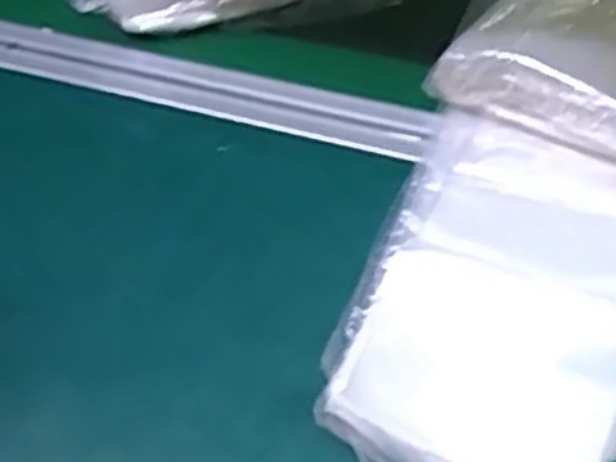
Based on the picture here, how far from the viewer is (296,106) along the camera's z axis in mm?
559

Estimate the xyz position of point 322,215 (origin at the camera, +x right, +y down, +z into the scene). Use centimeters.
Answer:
(0.8, -0.8, 48.4)

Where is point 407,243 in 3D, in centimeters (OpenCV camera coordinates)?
(5.0, 0.6, 46.2)

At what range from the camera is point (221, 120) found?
0.554m

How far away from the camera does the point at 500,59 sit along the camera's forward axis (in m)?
0.493

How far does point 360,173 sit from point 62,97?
19.1 centimetres

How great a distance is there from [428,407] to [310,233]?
0.387ft

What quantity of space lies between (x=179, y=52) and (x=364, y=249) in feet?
0.697

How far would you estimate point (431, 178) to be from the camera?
0.491 meters

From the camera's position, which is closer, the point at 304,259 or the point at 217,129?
the point at 304,259

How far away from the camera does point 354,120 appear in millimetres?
541

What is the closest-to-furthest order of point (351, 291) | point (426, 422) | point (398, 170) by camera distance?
point (426, 422) → point (351, 291) → point (398, 170)

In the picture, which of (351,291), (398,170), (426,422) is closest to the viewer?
(426,422)

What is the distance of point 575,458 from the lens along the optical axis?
37.8cm

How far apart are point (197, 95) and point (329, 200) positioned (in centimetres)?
13.7

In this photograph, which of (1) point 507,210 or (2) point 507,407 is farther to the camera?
(1) point 507,210

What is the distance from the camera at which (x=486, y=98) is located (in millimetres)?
507

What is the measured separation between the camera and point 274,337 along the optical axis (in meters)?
0.435

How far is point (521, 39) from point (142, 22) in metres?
0.238

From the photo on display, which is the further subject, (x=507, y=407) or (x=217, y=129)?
(x=217, y=129)

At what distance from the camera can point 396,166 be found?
0.508 meters

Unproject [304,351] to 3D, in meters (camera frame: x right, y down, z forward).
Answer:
(-0.001, 0.054, 0.427)

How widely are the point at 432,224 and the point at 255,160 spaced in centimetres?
11.2
